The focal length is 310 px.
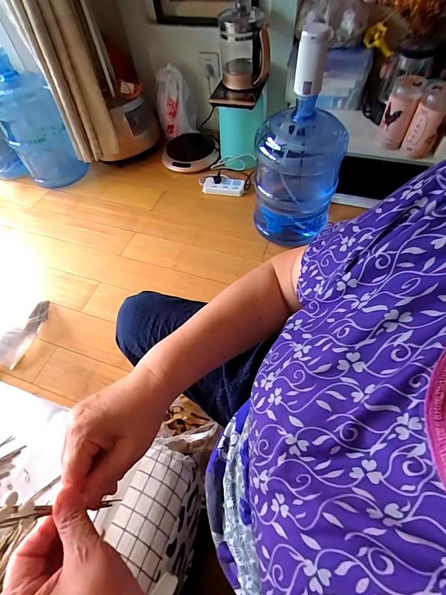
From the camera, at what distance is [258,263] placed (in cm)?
110.6

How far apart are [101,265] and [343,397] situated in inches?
42.69

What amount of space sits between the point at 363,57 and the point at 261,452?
1.26 meters

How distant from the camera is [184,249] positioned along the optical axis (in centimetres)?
115.7

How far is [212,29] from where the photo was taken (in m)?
1.20

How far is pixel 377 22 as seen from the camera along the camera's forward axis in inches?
38.83

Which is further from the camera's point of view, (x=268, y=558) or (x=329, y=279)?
(x=329, y=279)

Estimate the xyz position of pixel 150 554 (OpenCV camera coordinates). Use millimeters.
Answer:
(-86, 306, 373)

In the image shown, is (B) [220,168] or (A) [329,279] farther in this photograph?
(B) [220,168]

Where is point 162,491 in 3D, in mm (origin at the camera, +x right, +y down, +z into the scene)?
(-78, 253, 408)

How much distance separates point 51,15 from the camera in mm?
1047

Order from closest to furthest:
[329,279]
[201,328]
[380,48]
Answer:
[329,279] → [201,328] → [380,48]

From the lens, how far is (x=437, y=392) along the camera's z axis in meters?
0.17

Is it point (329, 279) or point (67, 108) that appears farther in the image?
point (67, 108)

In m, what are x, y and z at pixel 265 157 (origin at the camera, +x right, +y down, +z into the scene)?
(0.126, -0.412, 0.924)

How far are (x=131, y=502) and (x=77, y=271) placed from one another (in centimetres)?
92.0

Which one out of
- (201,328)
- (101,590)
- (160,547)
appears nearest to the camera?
(101,590)

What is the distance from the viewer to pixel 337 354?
0.739 feet

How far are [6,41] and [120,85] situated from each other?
1.545 ft

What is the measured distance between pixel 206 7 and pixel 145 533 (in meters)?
1.64

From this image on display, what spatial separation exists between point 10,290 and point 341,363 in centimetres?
121.5

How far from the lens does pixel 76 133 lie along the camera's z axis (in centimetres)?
127.3

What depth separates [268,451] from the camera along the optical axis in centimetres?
23.7
